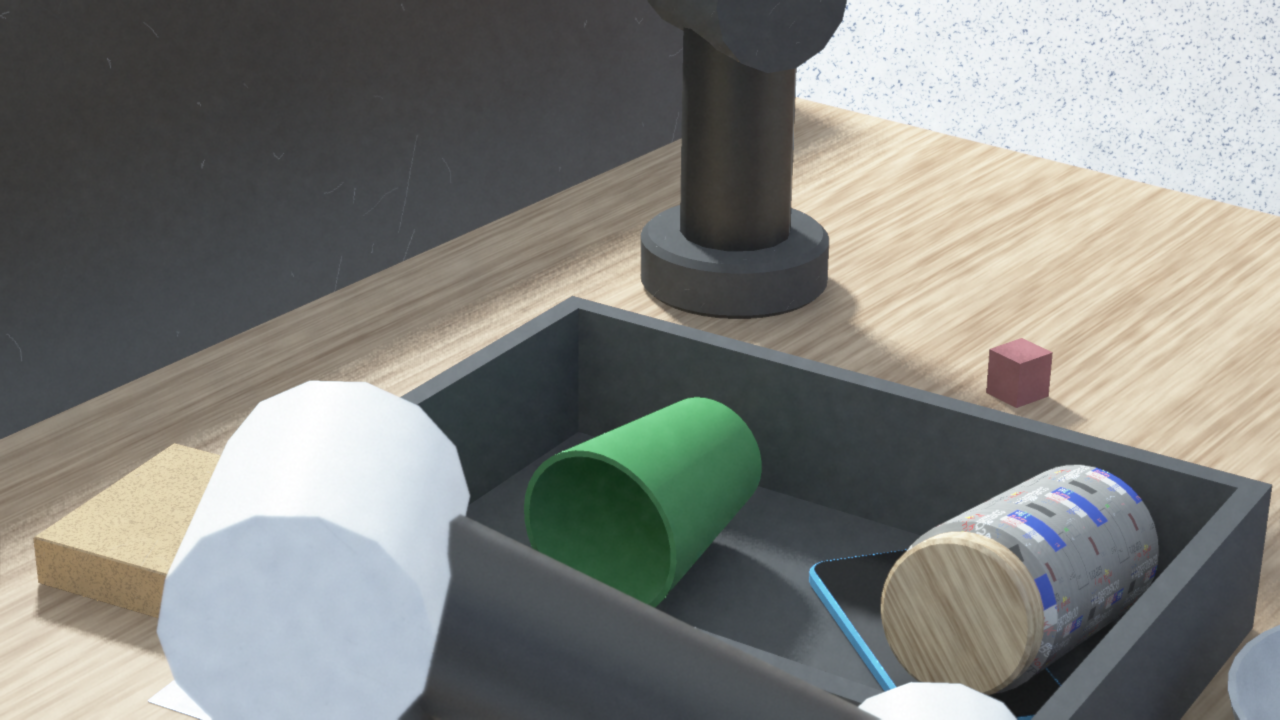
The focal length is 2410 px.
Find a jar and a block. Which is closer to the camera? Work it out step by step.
Jar: at (1019, 580), depth ~ 96.4 cm
Block: at (1019, 372), depth ~ 131.1 cm
Compare the depths: 96.4 < 131.1
Closer: jar
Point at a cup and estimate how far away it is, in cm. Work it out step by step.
Location: (620, 519)
Endpoints: (587, 441), (709, 545)
Span in the image = sqrt((709 - 587)**2 + (545 - 441)**2) = 160 px
Actual span ~ 7.6 cm
Depth = focal length * actual span / span in the image = 2410 * 7.6 / 160 = 114.5 cm
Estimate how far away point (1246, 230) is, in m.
1.561
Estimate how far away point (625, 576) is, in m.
1.130
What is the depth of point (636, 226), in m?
1.557
